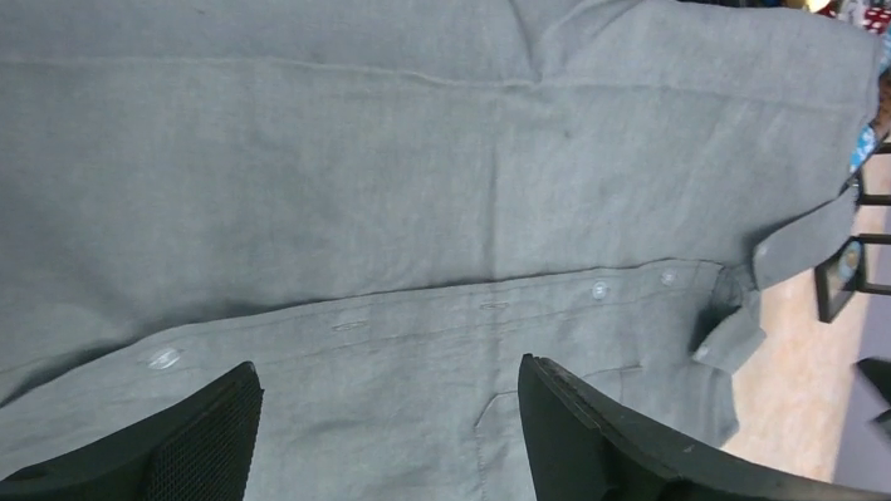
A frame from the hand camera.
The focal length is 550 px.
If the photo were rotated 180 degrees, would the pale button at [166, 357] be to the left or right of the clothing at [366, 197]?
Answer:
right
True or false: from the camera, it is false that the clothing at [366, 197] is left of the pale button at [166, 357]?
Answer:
true
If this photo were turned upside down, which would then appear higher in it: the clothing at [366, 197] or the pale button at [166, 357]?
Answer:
the pale button
